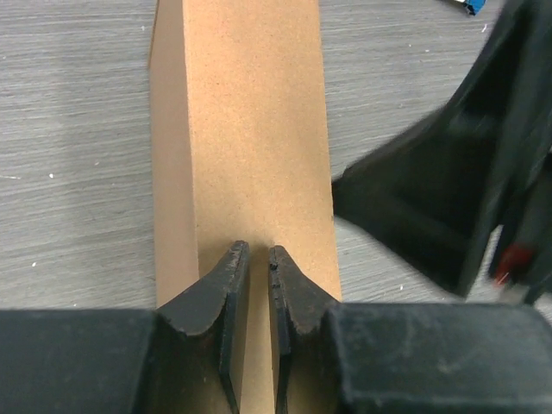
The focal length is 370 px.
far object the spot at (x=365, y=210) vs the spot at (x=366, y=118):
the spot at (x=366, y=118)
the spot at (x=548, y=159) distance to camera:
4.1 in
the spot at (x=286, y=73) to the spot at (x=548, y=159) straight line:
4.0 in
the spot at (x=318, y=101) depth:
6.5 in
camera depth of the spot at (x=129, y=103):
12.7 in
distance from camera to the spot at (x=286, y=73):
6.4 in
